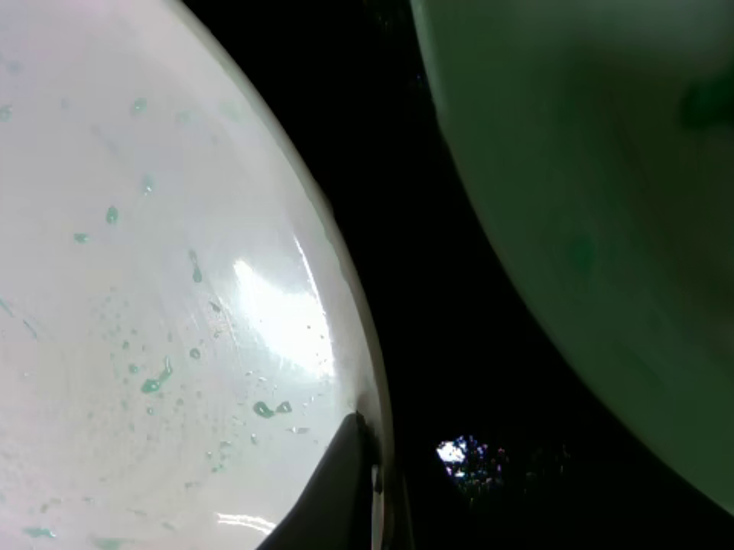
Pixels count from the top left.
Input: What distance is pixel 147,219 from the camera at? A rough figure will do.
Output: roughly 94 millimeters
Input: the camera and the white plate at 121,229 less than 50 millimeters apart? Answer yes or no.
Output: no
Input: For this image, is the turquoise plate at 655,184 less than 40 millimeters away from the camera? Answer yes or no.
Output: no
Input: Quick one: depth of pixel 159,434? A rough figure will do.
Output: roughly 111 millimeters
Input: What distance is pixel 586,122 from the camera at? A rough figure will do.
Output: roughly 71 millimeters
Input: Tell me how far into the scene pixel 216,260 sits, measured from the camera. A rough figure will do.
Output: roughly 93 millimeters
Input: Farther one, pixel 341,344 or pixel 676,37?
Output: pixel 341,344
